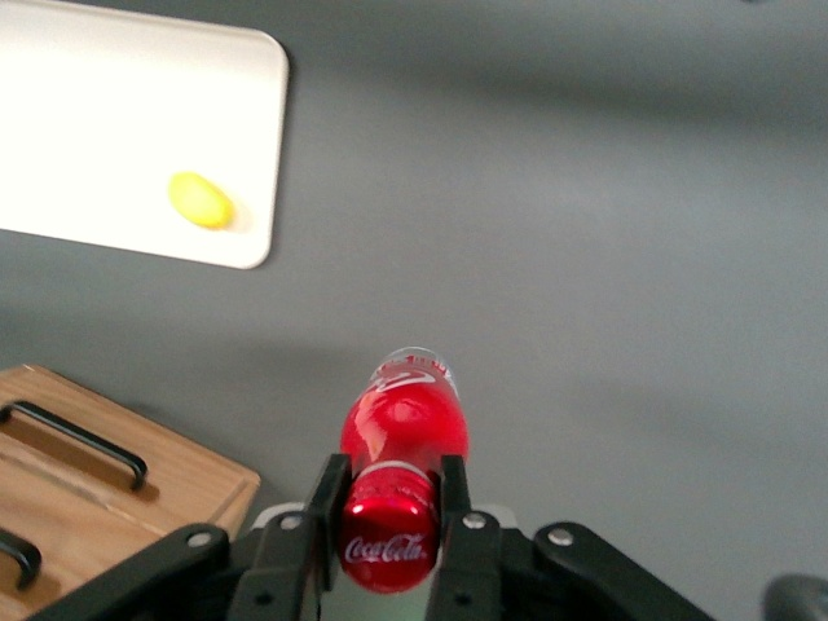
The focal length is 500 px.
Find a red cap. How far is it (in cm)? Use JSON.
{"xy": [390, 540], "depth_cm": 12.5}
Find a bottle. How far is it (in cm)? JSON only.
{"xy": [404, 423], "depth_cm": 17.2}
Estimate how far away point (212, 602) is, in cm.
7.8
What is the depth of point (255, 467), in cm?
65.5
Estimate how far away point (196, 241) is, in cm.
60.5
